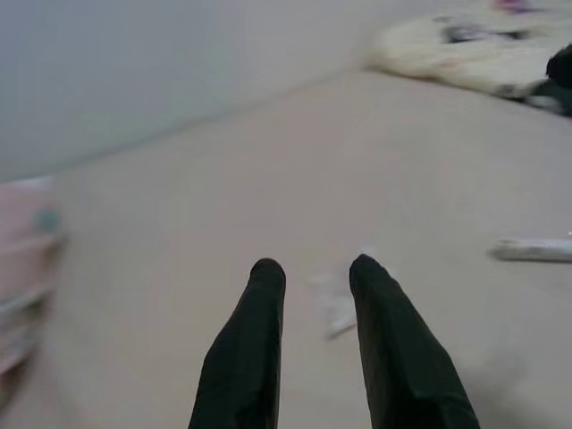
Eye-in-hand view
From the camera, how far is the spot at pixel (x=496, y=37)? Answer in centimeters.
Approx. 86.4 centimeters

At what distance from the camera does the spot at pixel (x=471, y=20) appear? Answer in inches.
Approx. 38.1 inches

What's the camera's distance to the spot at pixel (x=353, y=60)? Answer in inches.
Approx. 37.7 inches

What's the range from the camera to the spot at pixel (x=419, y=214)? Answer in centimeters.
Approx. 47.1 centimeters

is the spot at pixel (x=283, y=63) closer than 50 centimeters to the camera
No

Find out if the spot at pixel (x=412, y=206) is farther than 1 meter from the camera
No

